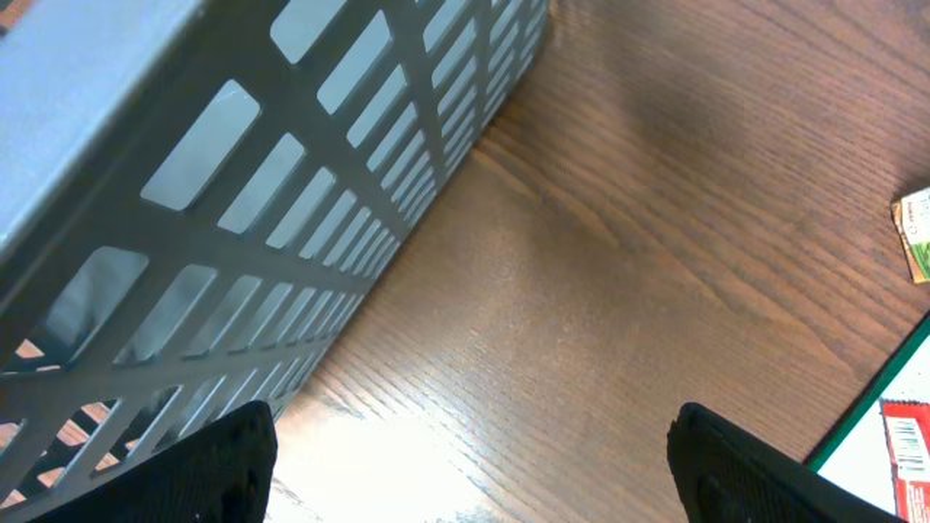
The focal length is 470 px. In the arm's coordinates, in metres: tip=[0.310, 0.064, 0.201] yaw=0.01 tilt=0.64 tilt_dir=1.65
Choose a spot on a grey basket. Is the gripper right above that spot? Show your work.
Grey basket: pixel (250, 151)
Spot straight below the gripper: (483, 376)
Offset right in the picture ≈ -0.052 m
Offset up in the picture ≈ 0.063 m
Picture right, in the arm's axes = (cos(yaw), sin(yaw)) = (cos(0.01), sin(0.01)) = (1.000, 0.010)
Picture up, in the arm's axes = (-sin(yaw), cos(yaw)) = (-0.010, 1.000)
Move = offset right * picture right + offset up * picture up = -0.052 * (1.000, 0.010) + 0.063 * (-0.010, 1.000) = (-0.053, 0.062) m
Target = tip + move = (0.310, 0.064) + (-0.053, 0.062) = (0.257, 0.126) m
Distance to move = sqrt((-0.053)^2 + 0.062^2) = 0.082 m
Lined up (within 0.02 m)? 0.082 >= 0.02, so no
